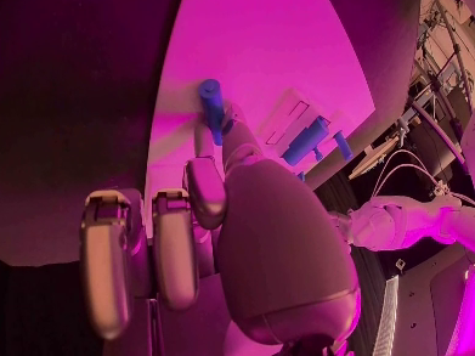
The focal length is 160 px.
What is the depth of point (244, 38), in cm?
8.9
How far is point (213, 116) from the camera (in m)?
0.115
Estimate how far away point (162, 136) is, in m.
0.123
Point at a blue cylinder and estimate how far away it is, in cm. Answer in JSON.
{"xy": [307, 140], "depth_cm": 17.6}
